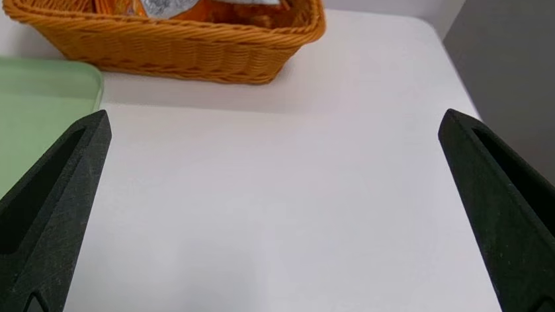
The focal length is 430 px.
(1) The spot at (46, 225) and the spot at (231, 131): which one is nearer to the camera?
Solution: The spot at (46, 225).
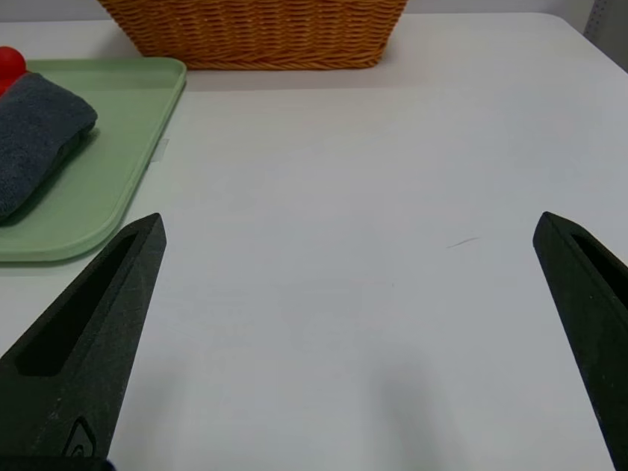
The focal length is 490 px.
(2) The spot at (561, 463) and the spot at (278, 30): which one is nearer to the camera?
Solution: The spot at (561, 463).
